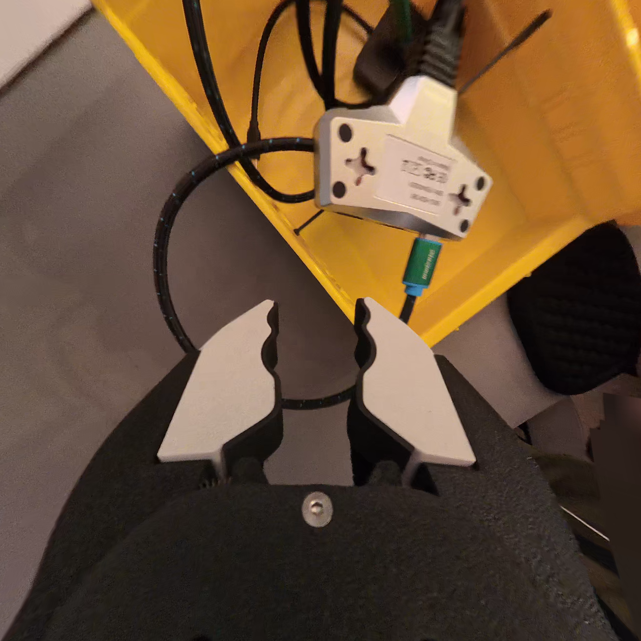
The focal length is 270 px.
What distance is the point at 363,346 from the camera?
0.104m

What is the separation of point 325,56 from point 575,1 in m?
0.146

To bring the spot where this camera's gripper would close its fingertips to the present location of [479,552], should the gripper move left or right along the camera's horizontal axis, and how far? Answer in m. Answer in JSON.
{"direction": "right", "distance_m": 0.028}

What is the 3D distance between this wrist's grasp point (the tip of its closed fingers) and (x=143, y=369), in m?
0.224

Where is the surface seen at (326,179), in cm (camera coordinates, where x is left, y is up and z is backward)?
(-0.3, 6.3, -12.0)

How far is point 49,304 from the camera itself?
0.245m

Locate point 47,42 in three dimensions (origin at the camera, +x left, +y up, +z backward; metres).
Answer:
(0.199, 0.203, -0.196)

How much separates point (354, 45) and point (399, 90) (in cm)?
15.5

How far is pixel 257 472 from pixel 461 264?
0.917 ft

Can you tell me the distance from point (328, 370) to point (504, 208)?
237mm

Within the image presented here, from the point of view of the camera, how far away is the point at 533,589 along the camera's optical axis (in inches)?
1.61

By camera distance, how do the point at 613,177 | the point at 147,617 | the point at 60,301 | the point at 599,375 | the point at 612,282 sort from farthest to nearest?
the point at 599,375, the point at 612,282, the point at 60,301, the point at 613,177, the point at 147,617

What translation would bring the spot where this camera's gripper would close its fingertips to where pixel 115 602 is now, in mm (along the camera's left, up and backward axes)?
(28, -49, 105)

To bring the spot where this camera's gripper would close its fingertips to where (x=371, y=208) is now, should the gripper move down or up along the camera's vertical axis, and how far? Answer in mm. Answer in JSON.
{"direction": "up", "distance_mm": 45}

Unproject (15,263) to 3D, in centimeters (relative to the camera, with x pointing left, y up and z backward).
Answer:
(26.5, 4.9, -23.4)

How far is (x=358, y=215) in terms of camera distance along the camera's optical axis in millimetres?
134

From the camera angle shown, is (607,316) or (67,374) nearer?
(67,374)

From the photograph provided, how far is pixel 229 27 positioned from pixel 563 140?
25.1cm

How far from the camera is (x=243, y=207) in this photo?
9.49 inches

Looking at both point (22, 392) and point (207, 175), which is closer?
point (207, 175)

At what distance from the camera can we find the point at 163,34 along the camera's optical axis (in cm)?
15.8

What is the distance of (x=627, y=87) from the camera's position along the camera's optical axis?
15.5 centimetres

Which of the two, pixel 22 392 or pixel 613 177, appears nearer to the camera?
pixel 613 177

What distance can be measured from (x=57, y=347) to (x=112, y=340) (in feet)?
0.163

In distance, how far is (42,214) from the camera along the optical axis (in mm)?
227

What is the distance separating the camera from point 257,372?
84mm

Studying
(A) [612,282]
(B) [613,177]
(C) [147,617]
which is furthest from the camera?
(A) [612,282]
